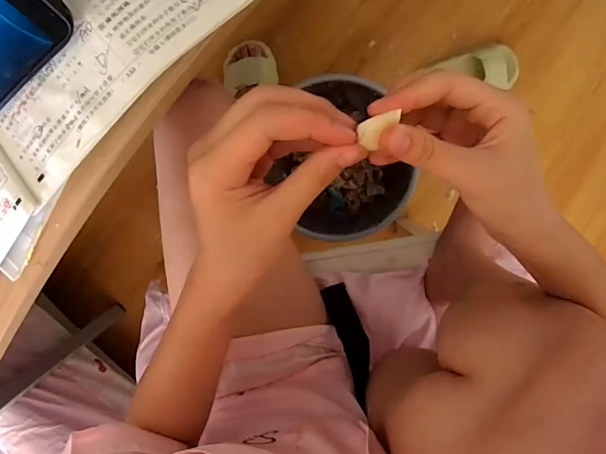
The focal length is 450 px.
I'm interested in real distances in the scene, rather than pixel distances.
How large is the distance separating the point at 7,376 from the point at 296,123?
0.691m

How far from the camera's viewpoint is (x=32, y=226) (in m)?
0.249

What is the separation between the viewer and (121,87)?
0.221 meters

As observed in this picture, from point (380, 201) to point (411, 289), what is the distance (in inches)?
10.20

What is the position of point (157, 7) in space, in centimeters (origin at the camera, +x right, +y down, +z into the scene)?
(-8.2, -12.2, 21.9)

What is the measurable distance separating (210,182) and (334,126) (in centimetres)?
6.5

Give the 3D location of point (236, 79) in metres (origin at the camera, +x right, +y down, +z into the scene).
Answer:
(-0.146, -0.321, 0.931)

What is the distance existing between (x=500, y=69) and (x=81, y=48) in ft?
2.967

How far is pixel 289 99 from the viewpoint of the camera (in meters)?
0.206

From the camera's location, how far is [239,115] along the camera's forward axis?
0.210 metres

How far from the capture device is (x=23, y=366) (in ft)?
2.120

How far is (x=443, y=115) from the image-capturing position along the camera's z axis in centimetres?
24.8

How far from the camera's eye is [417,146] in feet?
0.692

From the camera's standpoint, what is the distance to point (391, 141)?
0.208 m

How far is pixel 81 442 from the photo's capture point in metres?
0.290

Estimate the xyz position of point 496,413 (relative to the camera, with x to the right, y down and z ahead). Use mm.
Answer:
(92, 91, 187)
